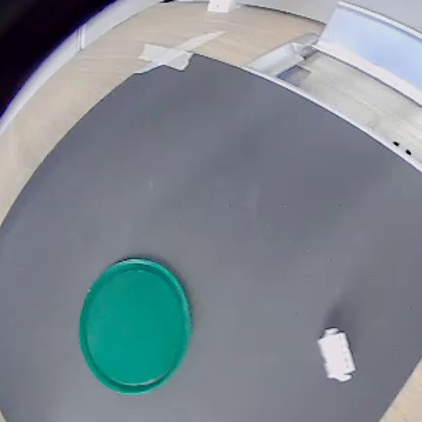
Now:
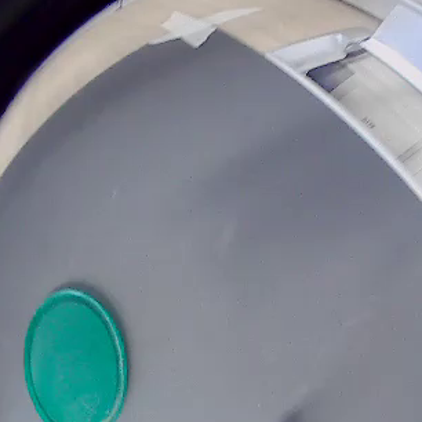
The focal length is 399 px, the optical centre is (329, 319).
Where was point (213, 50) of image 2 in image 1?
[195, 70]
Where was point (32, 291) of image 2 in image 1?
[82, 276]
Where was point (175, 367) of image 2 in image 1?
[232, 296]
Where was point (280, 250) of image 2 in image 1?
[295, 197]
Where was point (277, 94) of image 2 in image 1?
[262, 95]
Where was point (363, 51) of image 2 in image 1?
[316, 51]
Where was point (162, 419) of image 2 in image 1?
[226, 342]
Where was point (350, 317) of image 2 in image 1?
[358, 234]
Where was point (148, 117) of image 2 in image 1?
[162, 127]
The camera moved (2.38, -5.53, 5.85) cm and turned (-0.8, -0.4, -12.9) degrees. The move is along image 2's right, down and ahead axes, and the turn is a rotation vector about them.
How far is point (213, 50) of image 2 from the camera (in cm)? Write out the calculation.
Same point in image 1: (195, 70)
Lens distortion: too large to triangulate
Depth: about 20.8 cm
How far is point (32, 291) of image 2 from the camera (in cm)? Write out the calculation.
Same point in image 1: (82, 276)
Lens distortion: too large to triangulate
Depth: about 16.3 cm
